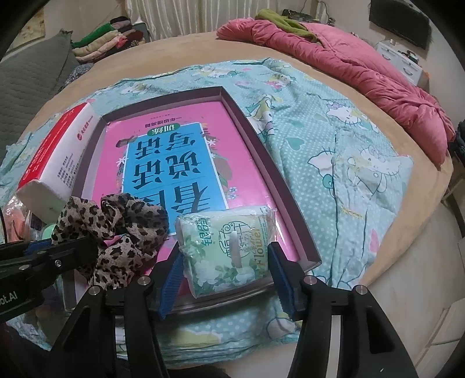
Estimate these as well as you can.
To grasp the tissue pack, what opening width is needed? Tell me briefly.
Best guess: 6.1 centimetres.

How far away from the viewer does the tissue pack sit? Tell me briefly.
Roughly 10.9 centimetres.

